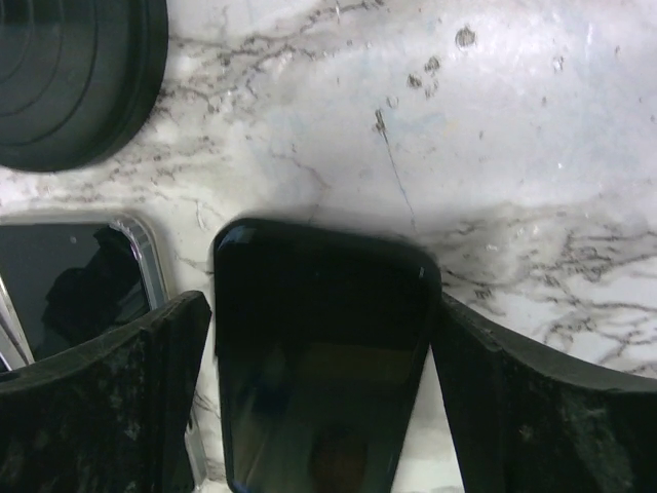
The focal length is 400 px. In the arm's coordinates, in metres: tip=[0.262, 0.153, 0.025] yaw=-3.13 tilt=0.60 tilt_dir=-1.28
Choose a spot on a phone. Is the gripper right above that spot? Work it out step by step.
Phone: at (324, 312)
Going straight down, the gripper lands at: (315, 302)
Error right in the image ≈ 0.004 m
Error up in the image ≈ -0.002 m
Image right, in the arm's axes = (cos(yaw), sin(yaw)) = (cos(-3.13), sin(-3.13)) = (-1.000, -0.012)
Image up, in the arm's axes = (-sin(yaw), cos(yaw)) = (0.012, -1.000)
Move = error right × image right + error up × image up = 0.004 × (-1.000, -0.012) + (-0.002) × (0.012, -1.000) = (-0.004, 0.002) m
Goal = tip + move = (0.262, 0.153) + (-0.004, 0.002) = (0.258, 0.155) m
Distance to move = √((-0.004)² + 0.002²) = 0.004 m
Lined up (within 0.02 m)? 0.004 < 0.02, so yes
